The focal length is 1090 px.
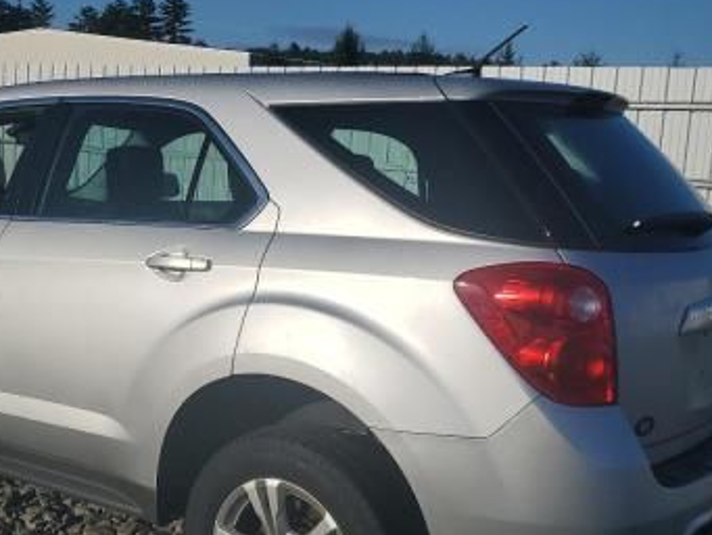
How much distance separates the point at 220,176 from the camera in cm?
335

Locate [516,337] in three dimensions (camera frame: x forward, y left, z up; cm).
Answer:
(274, -39, -17)

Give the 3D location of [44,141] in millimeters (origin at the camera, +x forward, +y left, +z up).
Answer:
(3866, 1124, 459)

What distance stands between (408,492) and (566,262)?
74cm

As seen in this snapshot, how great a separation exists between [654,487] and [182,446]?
137cm

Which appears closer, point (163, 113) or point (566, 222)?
point (566, 222)

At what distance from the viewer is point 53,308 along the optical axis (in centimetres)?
351

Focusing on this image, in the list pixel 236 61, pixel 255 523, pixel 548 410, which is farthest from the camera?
pixel 236 61

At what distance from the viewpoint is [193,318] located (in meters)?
3.17

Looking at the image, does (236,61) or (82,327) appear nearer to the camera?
(82,327)

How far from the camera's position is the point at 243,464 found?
3059 millimetres

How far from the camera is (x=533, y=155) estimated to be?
117 inches

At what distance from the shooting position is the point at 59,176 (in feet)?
12.4

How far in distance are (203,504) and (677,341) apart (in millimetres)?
1394

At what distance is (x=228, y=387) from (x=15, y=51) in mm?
43029

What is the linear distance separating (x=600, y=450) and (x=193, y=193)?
59.2 inches

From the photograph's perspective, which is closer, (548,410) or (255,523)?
(548,410)

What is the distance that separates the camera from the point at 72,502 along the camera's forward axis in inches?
176

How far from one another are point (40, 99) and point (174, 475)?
5.02 ft

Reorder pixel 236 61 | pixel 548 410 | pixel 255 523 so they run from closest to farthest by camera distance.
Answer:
pixel 548 410 → pixel 255 523 → pixel 236 61

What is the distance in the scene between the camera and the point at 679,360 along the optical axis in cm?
299

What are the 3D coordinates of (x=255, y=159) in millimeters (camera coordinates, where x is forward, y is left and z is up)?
(3261, 301, 322)

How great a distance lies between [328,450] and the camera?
2917 mm
